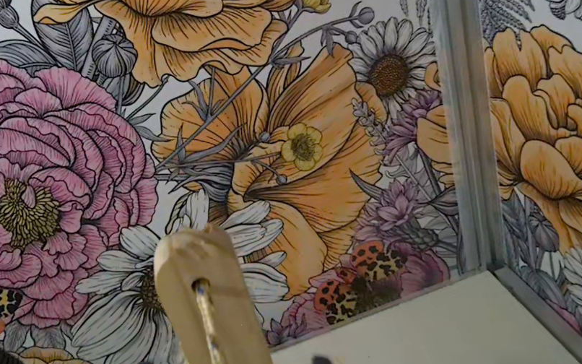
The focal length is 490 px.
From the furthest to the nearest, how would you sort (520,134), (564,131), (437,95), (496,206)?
1. (496,206)
2. (437,95)
3. (520,134)
4. (564,131)

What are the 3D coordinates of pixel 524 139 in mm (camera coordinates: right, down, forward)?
(273, -51, 616)

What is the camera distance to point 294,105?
61.5 centimetres

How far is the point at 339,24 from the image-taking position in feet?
1.919

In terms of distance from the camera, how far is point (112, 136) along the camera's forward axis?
568mm

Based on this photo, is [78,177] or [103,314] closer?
[78,177]

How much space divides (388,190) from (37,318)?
19.92 inches

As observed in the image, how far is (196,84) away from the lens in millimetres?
569

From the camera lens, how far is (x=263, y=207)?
2.189 feet

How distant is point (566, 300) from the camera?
666 mm

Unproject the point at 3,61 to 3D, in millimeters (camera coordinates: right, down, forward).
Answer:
(-323, -125, 496)

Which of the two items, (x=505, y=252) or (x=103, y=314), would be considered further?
(x=505, y=252)

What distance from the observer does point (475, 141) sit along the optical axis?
68.7cm

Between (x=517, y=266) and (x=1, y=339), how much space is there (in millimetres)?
712

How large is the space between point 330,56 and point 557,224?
32.2cm

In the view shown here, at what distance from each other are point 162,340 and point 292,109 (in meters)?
0.363

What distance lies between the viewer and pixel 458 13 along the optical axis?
1.966ft

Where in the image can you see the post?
(224, 327)
